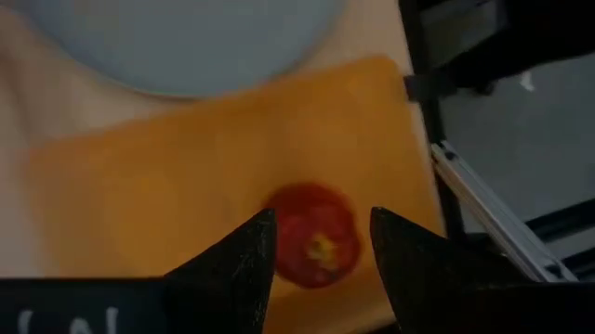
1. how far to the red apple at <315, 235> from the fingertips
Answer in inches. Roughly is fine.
Around 4 in, I'd say.
